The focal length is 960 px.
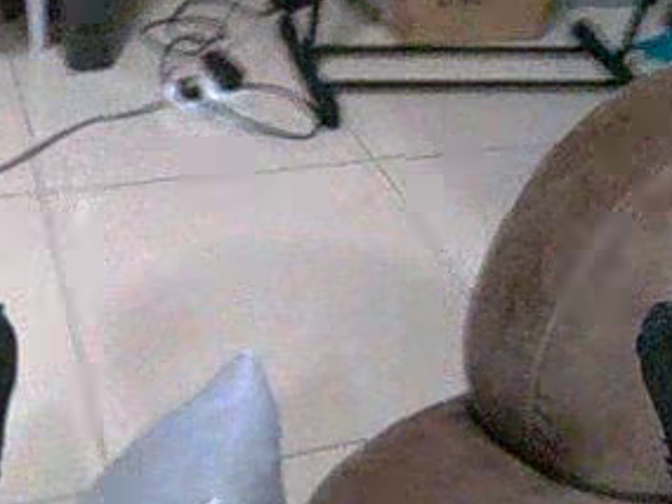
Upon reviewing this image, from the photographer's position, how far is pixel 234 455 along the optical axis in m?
0.652

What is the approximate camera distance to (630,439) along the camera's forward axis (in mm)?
628

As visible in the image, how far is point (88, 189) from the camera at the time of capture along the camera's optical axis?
1433 millimetres

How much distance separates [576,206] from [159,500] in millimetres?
325

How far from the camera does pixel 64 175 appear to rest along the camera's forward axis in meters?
1.450

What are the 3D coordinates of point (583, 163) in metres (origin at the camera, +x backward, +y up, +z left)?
(-0.605, 0.054, -0.152)

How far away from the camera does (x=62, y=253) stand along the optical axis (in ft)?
4.320

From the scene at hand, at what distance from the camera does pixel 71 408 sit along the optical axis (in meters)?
1.118

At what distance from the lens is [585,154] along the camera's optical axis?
608 mm

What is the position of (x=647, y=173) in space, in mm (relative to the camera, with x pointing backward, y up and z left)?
(-582, 46, -182)

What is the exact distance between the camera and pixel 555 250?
0.601 meters

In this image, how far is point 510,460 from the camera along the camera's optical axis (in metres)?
0.670

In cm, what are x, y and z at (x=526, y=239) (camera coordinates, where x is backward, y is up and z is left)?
(-61.9, 0.8, -12.0)
